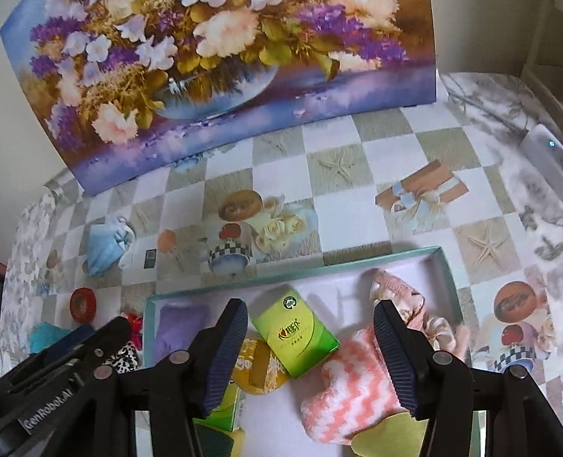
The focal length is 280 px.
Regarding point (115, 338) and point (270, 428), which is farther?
point (270, 428)

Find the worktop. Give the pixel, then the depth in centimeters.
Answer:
(339, 149), 30.3 centimeters

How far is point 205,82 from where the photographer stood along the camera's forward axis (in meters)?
0.29

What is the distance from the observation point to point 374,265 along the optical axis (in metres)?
0.23

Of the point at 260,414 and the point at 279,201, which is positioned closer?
the point at 260,414

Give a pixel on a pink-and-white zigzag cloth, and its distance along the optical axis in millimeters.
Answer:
[354, 390], 150 millimeters

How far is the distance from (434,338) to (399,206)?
13.7 centimetres

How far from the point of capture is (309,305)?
0.784 feet

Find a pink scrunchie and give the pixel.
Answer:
(396, 297)

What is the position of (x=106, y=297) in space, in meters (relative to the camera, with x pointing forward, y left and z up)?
(0.318, 0.247, -0.094)

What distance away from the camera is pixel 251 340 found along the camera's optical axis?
21.9 cm

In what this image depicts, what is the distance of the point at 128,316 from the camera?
0.905 feet

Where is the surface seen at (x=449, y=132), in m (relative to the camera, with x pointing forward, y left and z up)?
(0.271, -0.201, 0.119)

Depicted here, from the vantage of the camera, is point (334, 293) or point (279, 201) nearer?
point (334, 293)

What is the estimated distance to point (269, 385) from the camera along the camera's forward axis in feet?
0.63

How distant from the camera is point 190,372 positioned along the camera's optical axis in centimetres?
7.1

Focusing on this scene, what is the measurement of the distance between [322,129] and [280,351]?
0.850 feet

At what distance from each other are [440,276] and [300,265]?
13.1 centimetres

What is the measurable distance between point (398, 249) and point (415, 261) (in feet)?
0.07

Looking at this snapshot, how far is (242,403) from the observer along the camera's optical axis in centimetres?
21.0
